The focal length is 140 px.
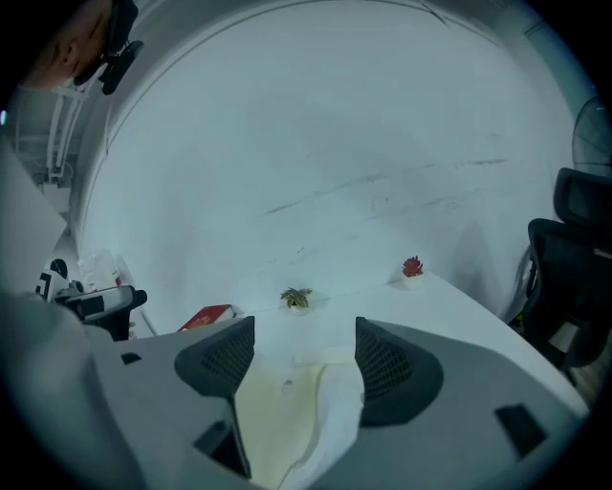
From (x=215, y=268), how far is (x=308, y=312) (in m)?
0.349

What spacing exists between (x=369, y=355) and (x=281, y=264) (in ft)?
1.211

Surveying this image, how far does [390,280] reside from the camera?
0.392 metres

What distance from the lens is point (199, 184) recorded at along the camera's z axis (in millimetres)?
397

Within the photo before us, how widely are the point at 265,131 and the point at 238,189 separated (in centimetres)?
18.8

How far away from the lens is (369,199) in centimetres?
35.2

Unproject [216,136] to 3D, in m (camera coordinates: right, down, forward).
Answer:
(-0.286, -0.355, 0.355)

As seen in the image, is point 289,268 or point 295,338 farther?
point 289,268

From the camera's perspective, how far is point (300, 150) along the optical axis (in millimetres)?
345

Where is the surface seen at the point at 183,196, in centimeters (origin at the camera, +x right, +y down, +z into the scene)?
(-44.0, -17.8, 41.3)

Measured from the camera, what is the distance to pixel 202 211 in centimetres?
41.6

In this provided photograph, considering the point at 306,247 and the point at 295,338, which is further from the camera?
the point at 306,247

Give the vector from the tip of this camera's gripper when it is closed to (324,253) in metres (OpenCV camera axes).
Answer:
(0.061, -0.033, 0.292)

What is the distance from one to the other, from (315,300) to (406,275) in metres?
0.275

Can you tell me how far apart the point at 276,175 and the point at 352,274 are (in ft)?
1.146

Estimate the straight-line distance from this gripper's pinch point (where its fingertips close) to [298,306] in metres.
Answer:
0.277

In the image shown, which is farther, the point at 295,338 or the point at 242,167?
the point at 242,167

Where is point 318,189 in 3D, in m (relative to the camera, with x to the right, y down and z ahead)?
(0.036, -0.148, 0.363)

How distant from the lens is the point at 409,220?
34.8 centimetres

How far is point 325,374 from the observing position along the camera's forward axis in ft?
0.647

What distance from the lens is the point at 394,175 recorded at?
0.328m

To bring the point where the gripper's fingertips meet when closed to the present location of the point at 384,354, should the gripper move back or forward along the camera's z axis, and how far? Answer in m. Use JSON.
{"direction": "back", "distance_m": 0.050}

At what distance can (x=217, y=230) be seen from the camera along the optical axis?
1.389 ft

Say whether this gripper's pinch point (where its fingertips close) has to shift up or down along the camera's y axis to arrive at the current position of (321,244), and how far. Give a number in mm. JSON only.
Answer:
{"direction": "up", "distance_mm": 57}

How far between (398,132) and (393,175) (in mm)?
133
